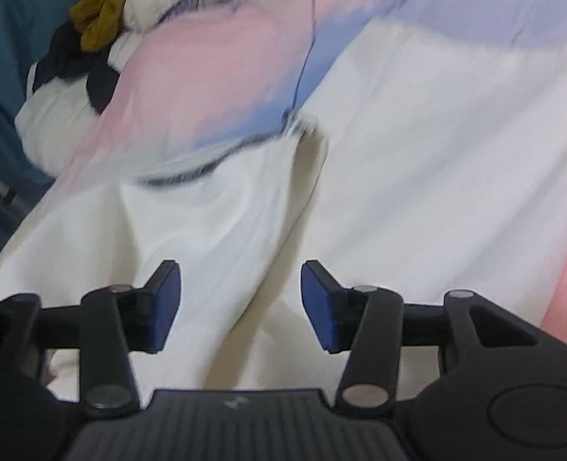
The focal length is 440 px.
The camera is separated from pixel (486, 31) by 29.7 centimetres.
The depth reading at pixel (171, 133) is 42.9 centimetres.
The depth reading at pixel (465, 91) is 27.7 centimetres.
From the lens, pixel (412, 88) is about 30.1 centimetres away.
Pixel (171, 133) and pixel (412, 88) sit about 24.6 centimetres from each other.
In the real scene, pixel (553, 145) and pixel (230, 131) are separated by 27.1 centimetres, point to point.
